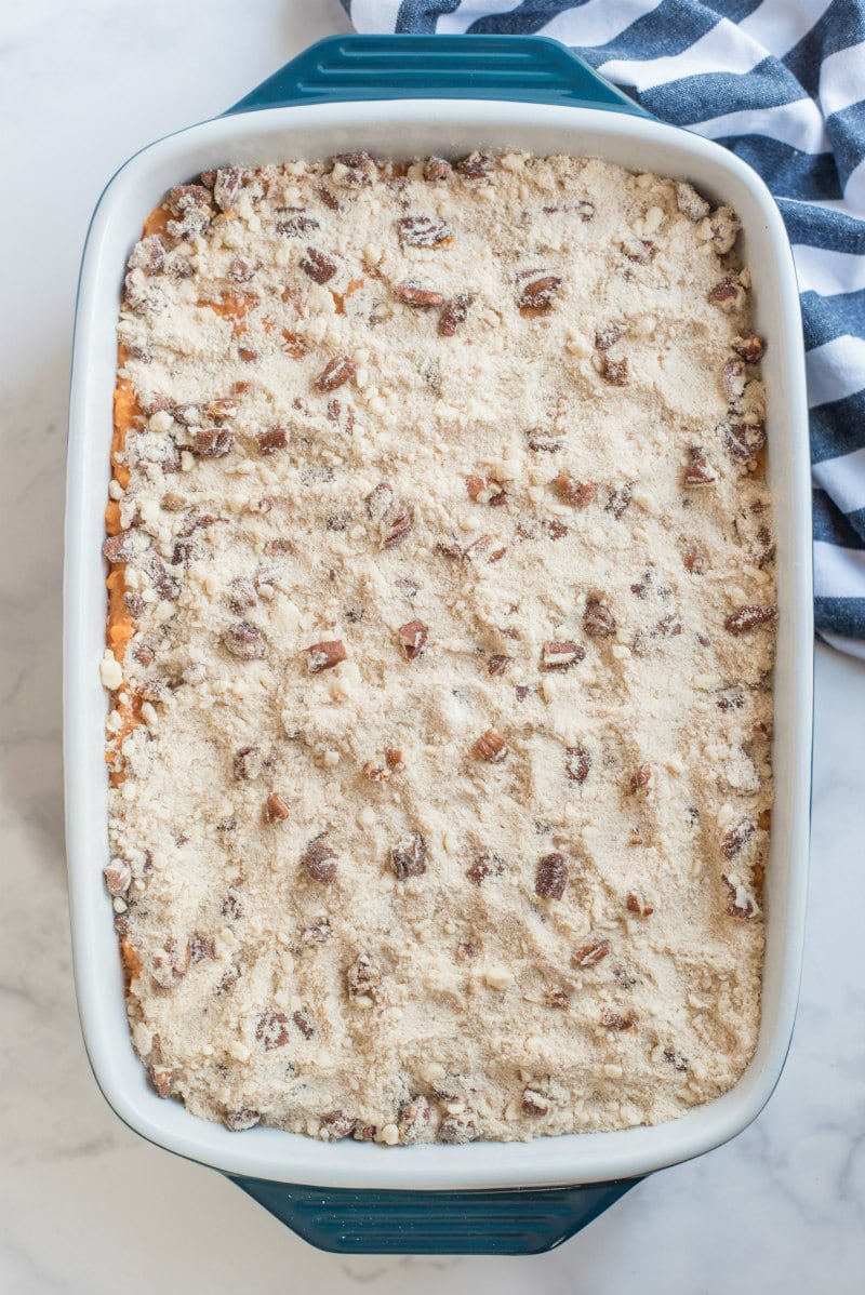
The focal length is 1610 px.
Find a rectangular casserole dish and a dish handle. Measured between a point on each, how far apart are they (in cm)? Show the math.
Rectangular casserole dish: at (446, 128), depth ≈ 51.7 cm
Dish handle: at (437, 74), depth ≈ 52.2 cm
Offset across the image ≈ 1.9 cm
Depth offset = 52.2 - 51.7 = 0.5 cm
Distance = sqrt(offset across the image^2 + depth offset^2) = sqrt(1.9^2 + 0.5^2) = 2.0 cm
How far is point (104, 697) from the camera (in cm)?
51.4
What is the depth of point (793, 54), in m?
0.587
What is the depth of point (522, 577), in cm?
51.8
